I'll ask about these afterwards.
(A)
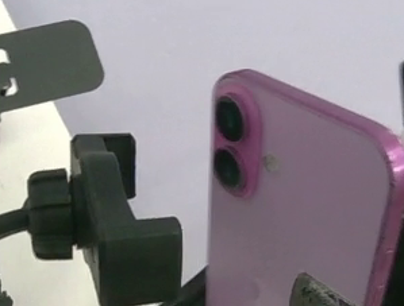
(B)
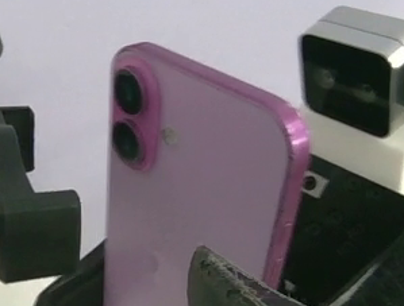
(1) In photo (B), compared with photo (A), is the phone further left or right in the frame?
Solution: left
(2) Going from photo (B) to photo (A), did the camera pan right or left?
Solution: left
